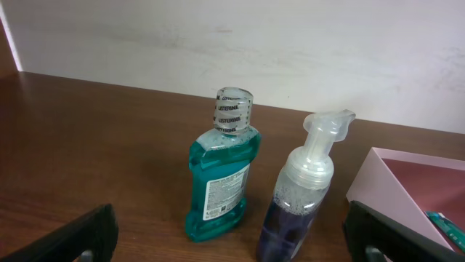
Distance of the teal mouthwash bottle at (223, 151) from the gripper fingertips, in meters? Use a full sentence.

The teal mouthwash bottle at (223, 151) lies roughly 0.111 meters from the fingertips.

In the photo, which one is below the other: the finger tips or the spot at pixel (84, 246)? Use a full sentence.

The spot at pixel (84, 246) appears below the finger tips in the photo.

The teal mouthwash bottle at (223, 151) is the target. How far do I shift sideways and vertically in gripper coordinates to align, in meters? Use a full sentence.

In gripper coordinates, pointing the fingers straight at the teal mouthwash bottle at (223, 151) calls for a shift of 0.008 meters to the left and 0.034 meters down.

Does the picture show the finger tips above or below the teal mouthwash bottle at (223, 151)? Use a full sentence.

In the picture, the finger tips are below the teal mouthwash bottle at (223, 151).

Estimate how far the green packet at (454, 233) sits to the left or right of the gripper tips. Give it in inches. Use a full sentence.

The lateral shift required before the jaws line up with the green packet at (454, 233) is 11.7 inches to the right.

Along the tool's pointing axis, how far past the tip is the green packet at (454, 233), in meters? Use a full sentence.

The forward distance from the fingertips along the gripper's axis to the green packet at (454, 233) is 0.153 meters.

